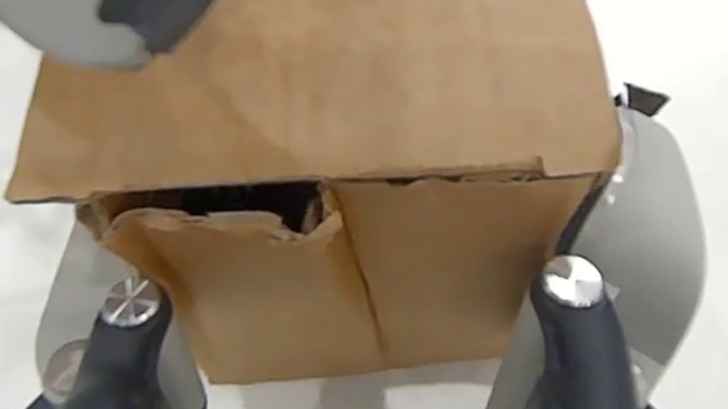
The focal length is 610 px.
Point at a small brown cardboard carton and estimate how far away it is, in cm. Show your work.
Pixel: (350, 173)
Edges: (18, 159), (607, 87)
Apparent size = √((607 - 18)² + (159 - 87)²) = 593 px
True size ≈ 7.9 cm
Depth = focal length · true size / apparent size = 610 · 7.9 / 593 = 8.1 cm
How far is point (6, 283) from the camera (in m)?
0.171
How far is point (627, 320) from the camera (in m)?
0.089
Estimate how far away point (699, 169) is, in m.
0.165
